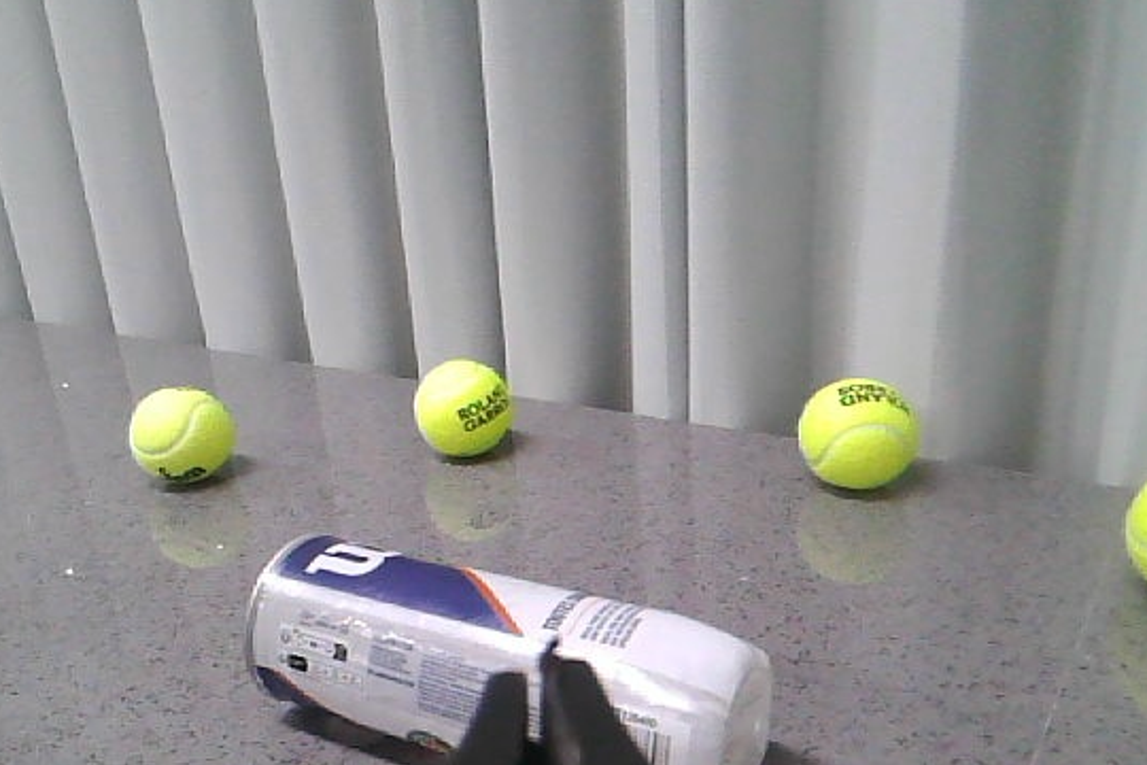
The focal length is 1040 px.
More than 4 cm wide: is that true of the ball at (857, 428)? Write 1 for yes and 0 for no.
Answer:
1
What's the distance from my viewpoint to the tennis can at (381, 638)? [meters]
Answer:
It's 0.406 m away.
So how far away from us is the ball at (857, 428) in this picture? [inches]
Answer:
23.6 in from the camera.
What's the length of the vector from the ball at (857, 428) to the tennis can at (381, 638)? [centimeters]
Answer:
roughly 32.5 cm
